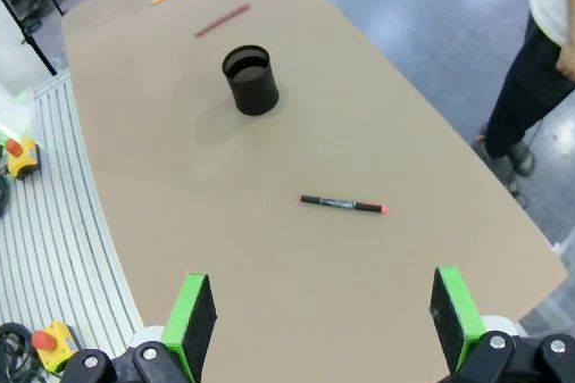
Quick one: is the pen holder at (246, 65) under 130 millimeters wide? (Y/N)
Y
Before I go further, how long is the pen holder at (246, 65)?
Maybe 120 millimeters.
